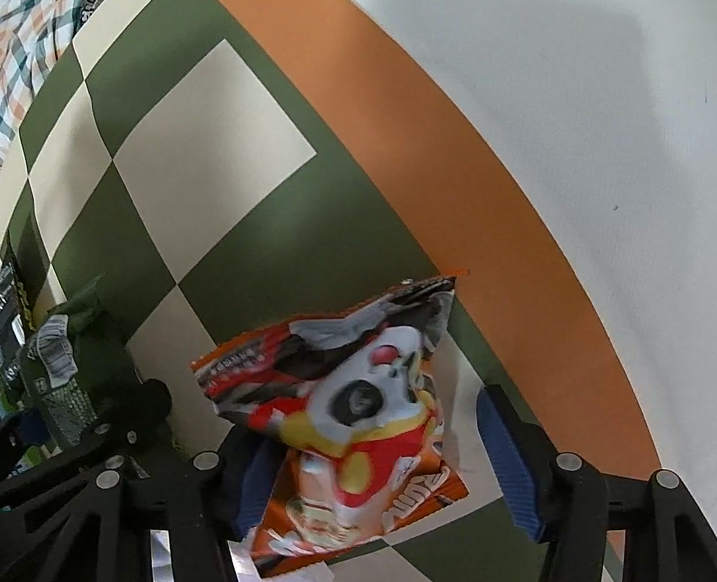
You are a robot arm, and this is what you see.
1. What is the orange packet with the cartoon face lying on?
A green and cream checkered surface
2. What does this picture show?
A black gripper with blue pads is positioned around a shiny, colourful snack-style packet on a green and cream checkered surface with an orange border.
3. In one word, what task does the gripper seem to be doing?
Grasping
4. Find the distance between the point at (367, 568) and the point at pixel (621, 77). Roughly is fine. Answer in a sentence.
Going straight from the point at (367, 568) to the point at pixel (621, 77) covers 0.23 m.
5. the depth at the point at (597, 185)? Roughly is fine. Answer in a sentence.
Along the camera's viewing axis, the point at (597, 185) is 0.10 m out.
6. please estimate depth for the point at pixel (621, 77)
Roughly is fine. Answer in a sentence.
Judging by eye, the point at pixel (621, 77) is 0.09 m from the camera.
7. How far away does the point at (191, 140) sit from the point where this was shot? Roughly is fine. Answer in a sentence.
Along the camera's viewing axis, the point at (191, 140) is 0.12 m out.
